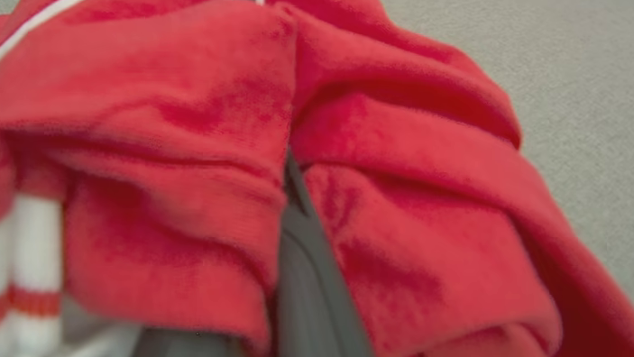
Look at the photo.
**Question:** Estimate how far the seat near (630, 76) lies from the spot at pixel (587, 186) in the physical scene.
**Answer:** Approx. 17.7 cm.

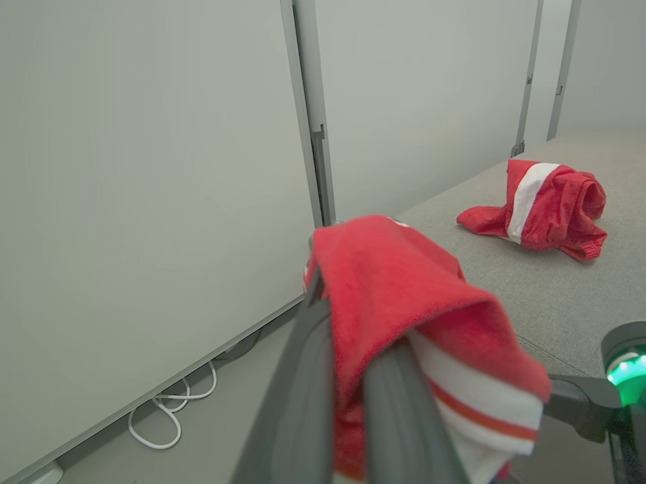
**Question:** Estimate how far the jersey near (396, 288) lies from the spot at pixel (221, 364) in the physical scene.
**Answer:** Approx. 88.0 cm.

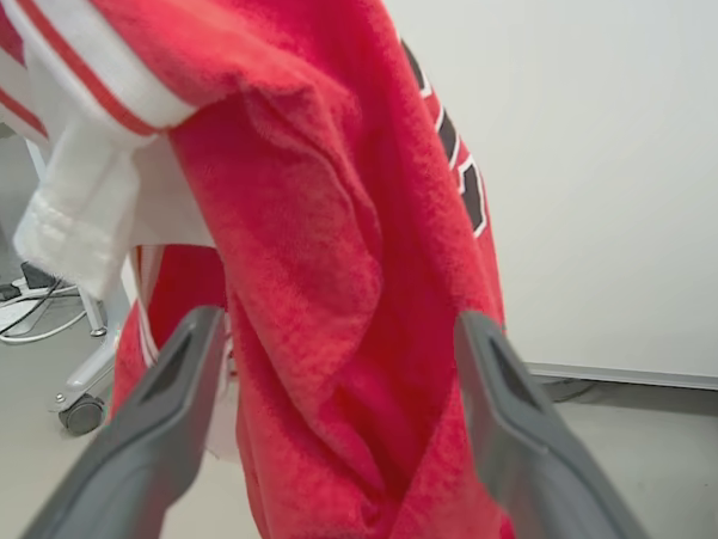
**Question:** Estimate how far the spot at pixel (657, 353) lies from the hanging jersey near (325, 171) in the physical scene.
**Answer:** Approx. 77.2 cm.

